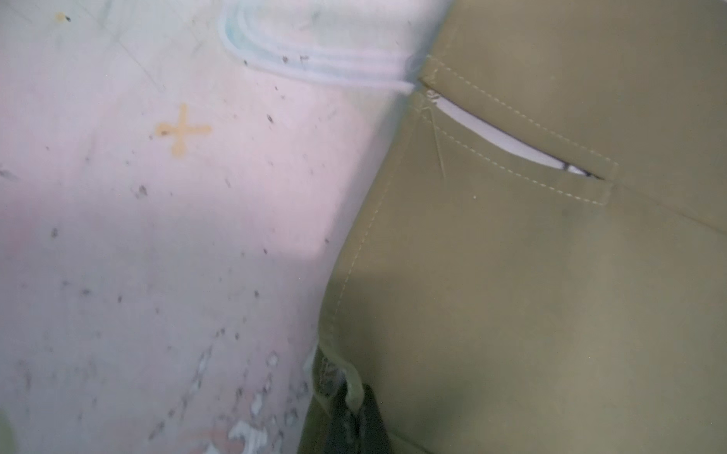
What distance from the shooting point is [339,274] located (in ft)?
0.338

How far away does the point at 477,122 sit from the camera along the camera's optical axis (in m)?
0.115

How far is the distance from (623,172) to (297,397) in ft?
0.504

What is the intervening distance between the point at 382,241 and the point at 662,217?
0.110 metres

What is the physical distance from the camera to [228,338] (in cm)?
9.8

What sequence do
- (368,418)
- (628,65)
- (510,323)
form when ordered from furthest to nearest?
(628,65)
(510,323)
(368,418)

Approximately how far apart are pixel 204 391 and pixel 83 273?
0.066 m

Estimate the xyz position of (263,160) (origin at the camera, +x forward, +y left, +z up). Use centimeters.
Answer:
(11.2, 4.3, 2.7)

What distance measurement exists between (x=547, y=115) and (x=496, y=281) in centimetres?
7.1

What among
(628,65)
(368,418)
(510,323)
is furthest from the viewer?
(628,65)

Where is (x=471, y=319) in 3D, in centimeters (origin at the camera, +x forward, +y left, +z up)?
(9.7, -4.0, -3.2)

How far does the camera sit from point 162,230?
10.4 cm

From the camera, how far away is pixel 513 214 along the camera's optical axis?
105 mm

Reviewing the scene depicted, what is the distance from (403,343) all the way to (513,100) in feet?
0.349

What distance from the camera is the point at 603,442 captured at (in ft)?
0.290

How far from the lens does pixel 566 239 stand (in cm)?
10.2

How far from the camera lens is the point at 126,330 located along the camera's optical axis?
0.316ft

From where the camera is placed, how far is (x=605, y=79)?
118 millimetres

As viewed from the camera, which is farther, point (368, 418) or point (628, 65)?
point (628, 65)

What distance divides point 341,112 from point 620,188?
0.388 feet

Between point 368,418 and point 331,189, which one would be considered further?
point 331,189

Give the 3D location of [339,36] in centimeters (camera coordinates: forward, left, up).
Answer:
(12.5, 1.2, 8.3)
